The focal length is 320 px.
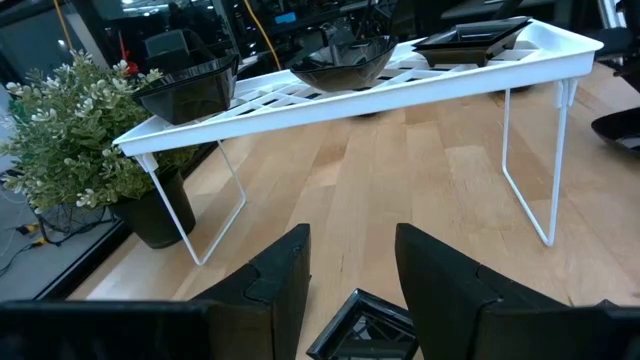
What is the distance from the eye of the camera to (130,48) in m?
3.593

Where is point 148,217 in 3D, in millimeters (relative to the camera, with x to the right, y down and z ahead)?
(-194, 38, 358)

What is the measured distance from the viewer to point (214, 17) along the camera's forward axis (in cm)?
303.3

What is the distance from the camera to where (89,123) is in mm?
283

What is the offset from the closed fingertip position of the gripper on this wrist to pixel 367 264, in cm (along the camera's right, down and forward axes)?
(3.0, 5.4, 18.1)

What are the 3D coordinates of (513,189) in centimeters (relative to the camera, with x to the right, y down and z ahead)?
(19.5, 0.6, 32.8)

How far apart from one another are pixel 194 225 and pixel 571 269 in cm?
39.7

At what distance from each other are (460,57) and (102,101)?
0.300 m

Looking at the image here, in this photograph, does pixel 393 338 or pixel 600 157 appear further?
pixel 600 157

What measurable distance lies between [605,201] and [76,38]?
180.71 inches

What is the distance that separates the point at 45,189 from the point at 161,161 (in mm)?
101

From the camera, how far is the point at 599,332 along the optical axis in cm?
3.6

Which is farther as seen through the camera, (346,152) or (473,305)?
(346,152)

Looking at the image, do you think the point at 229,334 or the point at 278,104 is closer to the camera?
the point at 229,334

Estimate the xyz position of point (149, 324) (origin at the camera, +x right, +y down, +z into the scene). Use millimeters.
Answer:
(-19, 15, 35)

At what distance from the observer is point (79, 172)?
298 mm

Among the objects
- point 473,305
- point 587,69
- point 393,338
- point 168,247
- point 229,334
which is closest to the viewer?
point 229,334

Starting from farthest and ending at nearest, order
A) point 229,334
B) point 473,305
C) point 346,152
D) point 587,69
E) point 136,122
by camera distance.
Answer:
1. point 346,152
2. point 136,122
3. point 587,69
4. point 473,305
5. point 229,334

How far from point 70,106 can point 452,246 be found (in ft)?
1.186

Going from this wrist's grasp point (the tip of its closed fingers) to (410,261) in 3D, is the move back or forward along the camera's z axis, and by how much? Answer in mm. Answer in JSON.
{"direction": "back", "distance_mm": 19}

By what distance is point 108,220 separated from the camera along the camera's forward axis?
46.1 cm

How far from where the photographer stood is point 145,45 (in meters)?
3.165

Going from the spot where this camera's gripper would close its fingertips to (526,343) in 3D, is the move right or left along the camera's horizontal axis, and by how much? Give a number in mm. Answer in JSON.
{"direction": "right", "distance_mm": 20}

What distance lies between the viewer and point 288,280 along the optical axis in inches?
2.74

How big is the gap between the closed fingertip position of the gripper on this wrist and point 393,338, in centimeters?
14.3

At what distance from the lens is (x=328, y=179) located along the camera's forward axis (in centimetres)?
44.3

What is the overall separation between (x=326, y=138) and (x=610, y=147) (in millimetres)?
380
